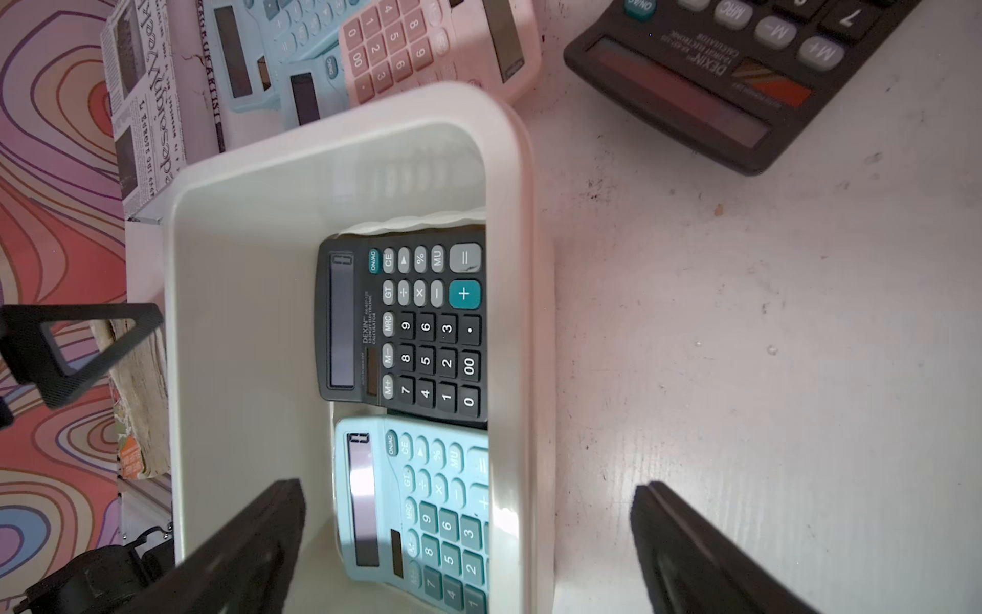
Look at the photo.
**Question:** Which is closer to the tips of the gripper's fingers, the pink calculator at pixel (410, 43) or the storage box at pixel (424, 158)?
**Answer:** the storage box

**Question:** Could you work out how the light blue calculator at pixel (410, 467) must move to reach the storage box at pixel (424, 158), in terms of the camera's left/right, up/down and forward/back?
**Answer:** 2.4 cm to the right, 16.3 cm up, 9.8 cm back

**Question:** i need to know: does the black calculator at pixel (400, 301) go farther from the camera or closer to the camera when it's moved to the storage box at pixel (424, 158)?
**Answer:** closer

